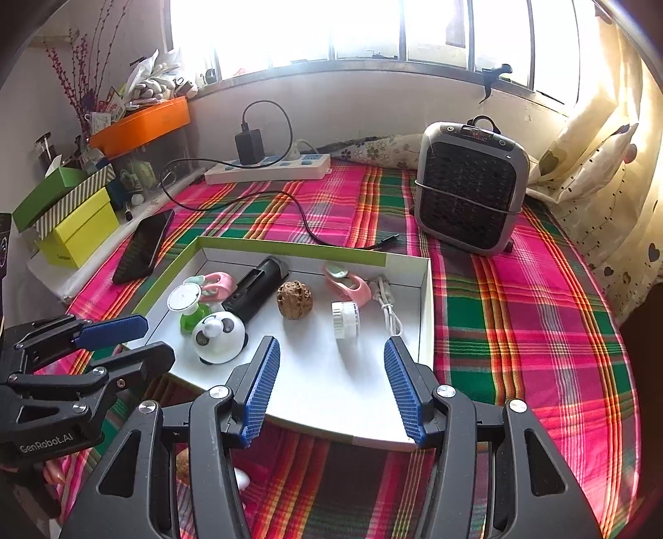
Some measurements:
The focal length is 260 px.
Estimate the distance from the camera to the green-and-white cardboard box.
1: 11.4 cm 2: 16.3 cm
2
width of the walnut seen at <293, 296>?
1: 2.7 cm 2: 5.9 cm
1
